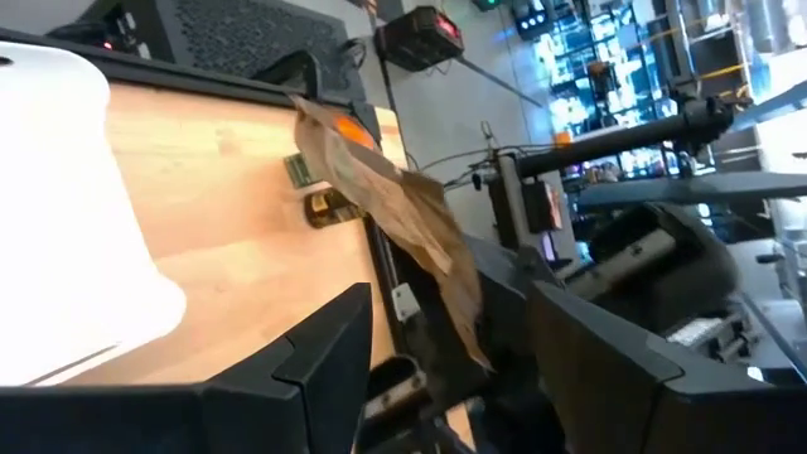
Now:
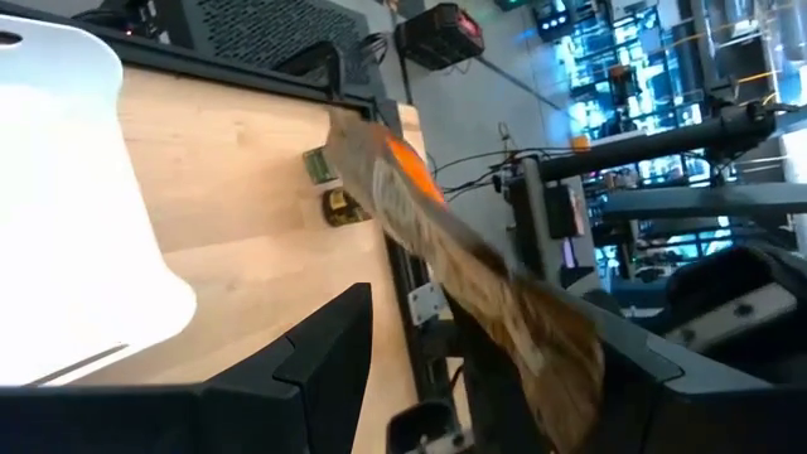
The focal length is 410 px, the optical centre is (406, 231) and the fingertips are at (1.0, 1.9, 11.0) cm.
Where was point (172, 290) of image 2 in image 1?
[162, 293]
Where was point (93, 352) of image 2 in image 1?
[86, 354]
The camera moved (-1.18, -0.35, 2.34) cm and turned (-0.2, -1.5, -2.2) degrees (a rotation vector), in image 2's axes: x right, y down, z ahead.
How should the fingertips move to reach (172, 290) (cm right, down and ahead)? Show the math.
Same point in image 1: (162, 293)
Lens distortion: small
Corrected for the turn = (162, 293) rotated by (0.2, 1.5, 2.2) degrees = (174, 282)
Shift in y = 282 - 290 = -8 px, too small to triangulate
Depth by eye ~ 28.4 cm
Right of the camera ~ -16.4 cm
Down from the camera ~ 4.2 cm
From the fingertips = (right, down, depth) - fingertips = (-16.4, 4.2, 28.4) - (1.0, 1.9, 11.0) = (-17.4, 2.3, 17.4) cm
Would the fingertips close on that exact spot? no
